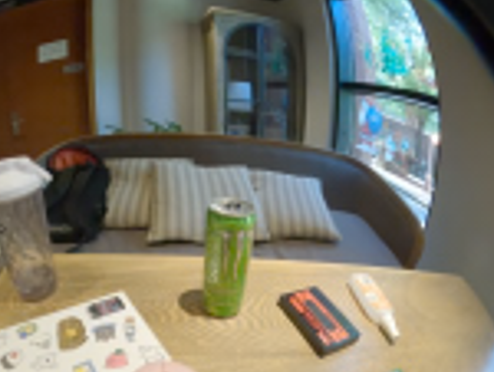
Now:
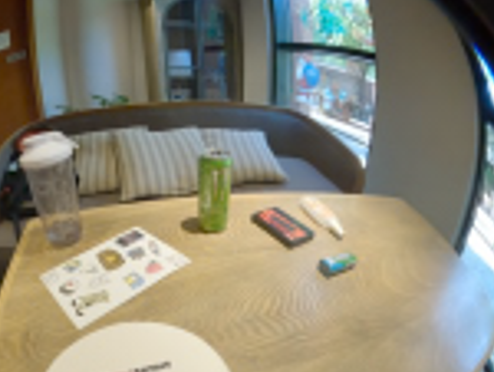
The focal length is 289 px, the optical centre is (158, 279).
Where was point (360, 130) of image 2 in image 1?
[418, 187]
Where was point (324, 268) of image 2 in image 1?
out of view
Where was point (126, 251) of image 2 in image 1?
[94, 326]
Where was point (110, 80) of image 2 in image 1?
[166, 105]
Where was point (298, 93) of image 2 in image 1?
[360, 140]
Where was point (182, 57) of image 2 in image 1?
[242, 89]
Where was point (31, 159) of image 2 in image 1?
out of view
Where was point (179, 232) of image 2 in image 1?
[173, 308]
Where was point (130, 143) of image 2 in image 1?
[168, 176]
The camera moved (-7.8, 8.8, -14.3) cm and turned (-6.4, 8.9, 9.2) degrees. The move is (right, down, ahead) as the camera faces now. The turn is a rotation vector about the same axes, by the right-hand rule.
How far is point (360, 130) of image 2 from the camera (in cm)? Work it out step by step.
Same point in image 1: (418, 187)
Lens distortion: too large to triangulate
Estimated depth ~ 127.8 cm
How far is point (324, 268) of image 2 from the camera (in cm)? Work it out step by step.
Same point in image 1: out of view, so can't triangulate
Estimated depth ~ 43.1 cm
